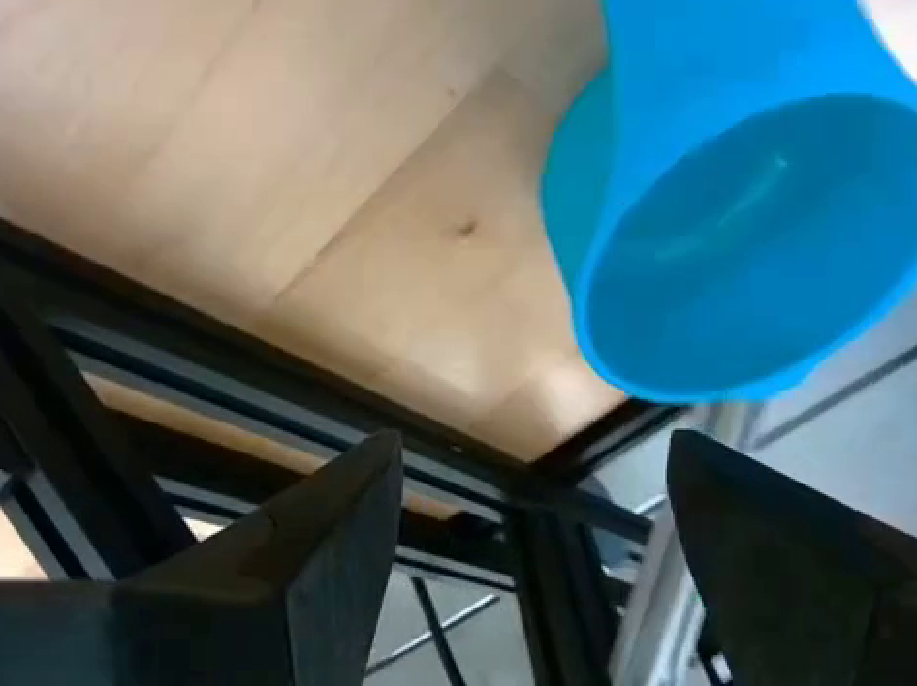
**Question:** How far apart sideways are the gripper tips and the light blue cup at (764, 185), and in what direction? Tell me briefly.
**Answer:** 7.0 centimeters right, more or less.

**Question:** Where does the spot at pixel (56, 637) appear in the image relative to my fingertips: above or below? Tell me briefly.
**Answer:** The spot at pixel (56, 637) appears below the fingertips in the image.

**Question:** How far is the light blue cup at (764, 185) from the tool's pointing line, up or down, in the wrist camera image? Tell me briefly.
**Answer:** I'd say 3.8 centimeters up.

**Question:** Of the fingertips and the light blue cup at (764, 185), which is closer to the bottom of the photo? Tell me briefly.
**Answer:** The fingertips are nearer the bottom of the photo than the light blue cup at (764, 185).

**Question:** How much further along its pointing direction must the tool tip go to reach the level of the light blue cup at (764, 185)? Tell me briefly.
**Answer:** 8.1 centimeters in the pointing direction.

